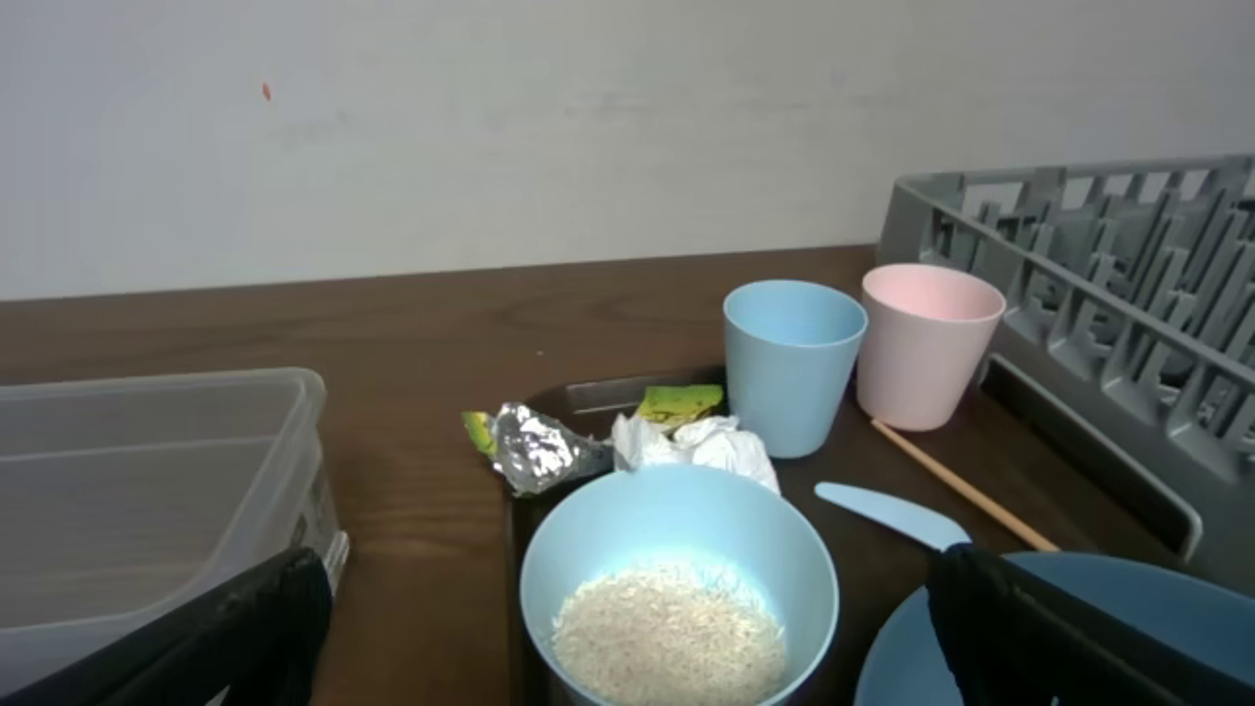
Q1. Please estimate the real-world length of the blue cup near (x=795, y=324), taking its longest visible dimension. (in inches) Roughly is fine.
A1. 4 inches.

